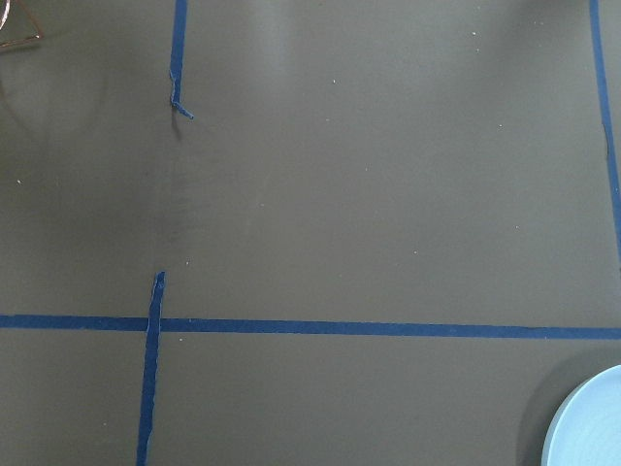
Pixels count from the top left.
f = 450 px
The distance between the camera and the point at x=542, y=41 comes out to 42.9 cm.
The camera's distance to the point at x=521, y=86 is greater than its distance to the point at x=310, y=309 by 6.4 cm.
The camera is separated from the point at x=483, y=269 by 37.9 cm.
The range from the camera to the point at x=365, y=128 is 38.6 cm.
